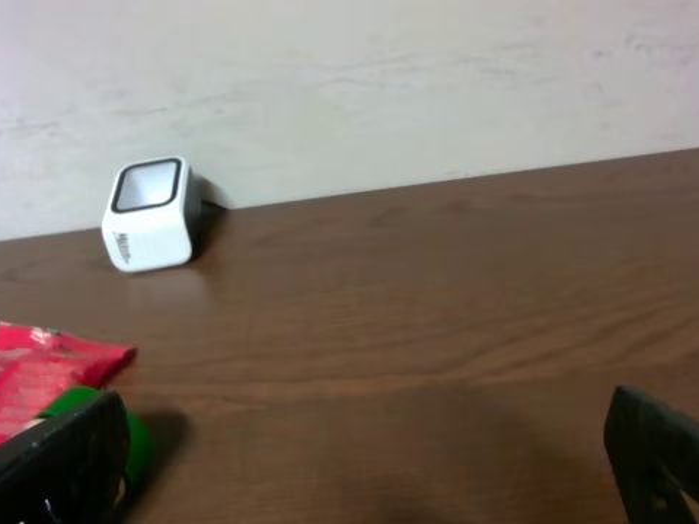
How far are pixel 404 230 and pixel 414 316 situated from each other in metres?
0.149

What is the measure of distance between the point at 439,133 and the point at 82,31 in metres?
0.420

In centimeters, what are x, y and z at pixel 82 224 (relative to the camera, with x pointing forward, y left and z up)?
(65.0, 36.4, 5.1)

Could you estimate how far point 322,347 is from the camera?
36.8 centimetres

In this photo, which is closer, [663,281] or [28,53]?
[663,281]

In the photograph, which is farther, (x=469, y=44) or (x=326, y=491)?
(x=469, y=44)

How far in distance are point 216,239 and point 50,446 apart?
1.668 ft

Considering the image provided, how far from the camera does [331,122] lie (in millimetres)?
572

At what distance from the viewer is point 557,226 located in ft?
1.519

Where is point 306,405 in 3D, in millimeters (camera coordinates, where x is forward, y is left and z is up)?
(320, 29, -97)

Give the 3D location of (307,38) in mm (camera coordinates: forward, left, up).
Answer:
(523, 46, 248)

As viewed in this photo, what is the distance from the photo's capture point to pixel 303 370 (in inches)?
13.76

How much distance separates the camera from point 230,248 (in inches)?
21.11

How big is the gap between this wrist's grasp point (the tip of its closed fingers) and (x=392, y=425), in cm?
21.2

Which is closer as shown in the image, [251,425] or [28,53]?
[251,425]

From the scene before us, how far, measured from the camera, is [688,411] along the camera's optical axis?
0.874 feet

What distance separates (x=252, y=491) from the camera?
27.2cm

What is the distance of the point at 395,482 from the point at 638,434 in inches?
7.88

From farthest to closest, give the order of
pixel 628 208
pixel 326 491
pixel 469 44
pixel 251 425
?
pixel 469 44
pixel 628 208
pixel 251 425
pixel 326 491

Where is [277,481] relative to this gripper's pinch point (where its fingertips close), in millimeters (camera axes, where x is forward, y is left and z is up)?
(180, 44, -93)

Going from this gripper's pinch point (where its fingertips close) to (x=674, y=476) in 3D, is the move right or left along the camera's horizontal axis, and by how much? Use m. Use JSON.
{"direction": "right", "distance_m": 0.051}

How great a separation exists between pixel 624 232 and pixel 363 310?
0.259 meters

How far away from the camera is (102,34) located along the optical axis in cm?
52.5

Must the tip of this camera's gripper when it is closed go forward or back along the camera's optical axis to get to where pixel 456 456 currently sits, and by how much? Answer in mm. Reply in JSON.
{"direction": "forward", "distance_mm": 174}

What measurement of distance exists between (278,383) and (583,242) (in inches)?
11.90

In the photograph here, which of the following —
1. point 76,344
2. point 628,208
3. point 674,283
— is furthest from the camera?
point 628,208

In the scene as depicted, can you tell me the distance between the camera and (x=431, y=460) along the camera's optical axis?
269mm
